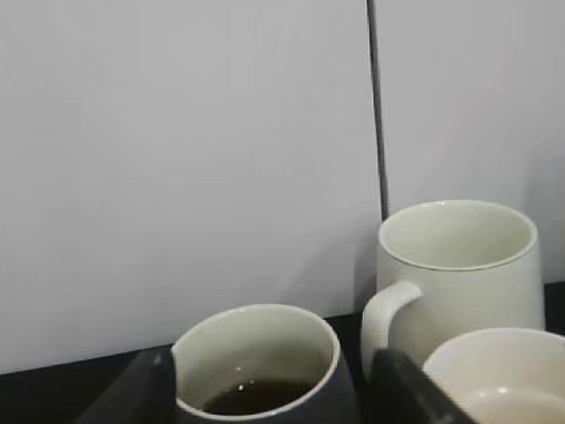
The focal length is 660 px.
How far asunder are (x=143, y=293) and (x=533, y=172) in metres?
0.252

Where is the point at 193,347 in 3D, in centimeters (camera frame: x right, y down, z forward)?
(-3.9, 6.0, 29.0)

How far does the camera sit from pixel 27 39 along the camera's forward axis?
0.352 m

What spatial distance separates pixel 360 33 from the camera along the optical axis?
368 mm

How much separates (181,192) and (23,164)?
9.1cm

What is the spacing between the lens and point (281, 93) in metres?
0.375

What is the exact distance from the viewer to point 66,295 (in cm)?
40.9

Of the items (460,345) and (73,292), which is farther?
(73,292)

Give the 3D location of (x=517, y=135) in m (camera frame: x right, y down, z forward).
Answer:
(0.139, -0.045, 0.403)

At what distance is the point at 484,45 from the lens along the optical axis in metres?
0.379

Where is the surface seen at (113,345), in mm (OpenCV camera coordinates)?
(-110, 86, 426)

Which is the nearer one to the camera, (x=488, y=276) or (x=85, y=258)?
(x=488, y=276)

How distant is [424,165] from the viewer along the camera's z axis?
40.3 cm

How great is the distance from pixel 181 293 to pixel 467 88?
0.211 metres

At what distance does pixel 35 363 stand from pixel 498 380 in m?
0.292

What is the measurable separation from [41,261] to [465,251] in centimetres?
25.1

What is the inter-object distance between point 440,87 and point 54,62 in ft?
0.707

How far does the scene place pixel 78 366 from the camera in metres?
0.416

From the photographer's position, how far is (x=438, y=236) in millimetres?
380

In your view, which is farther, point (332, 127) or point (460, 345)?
point (332, 127)

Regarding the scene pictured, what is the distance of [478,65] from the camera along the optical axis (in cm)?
38.3
